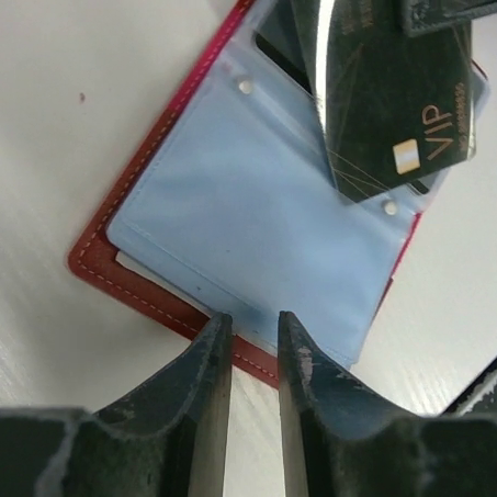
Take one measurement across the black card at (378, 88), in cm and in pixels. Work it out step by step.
Real span ≈ 5.3 cm
Opposite edges: (315, 102), (471, 69)
Span in pixels = √((471 − 315)² + (102 − 69)²) = 159 px
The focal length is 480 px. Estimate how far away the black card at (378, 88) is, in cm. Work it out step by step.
Distance from the camera = focal length × real span ÷ span in pixels = 480 × 5.3 ÷ 159 = 16.0 cm
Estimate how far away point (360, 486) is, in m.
0.048
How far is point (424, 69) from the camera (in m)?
0.153
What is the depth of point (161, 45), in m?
0.149
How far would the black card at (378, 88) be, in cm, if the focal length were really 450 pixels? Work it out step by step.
Distance from the camera = focal length × real span ÷ span in pixels = 450 × 5.3 ÷ 159 = 15.0 cm
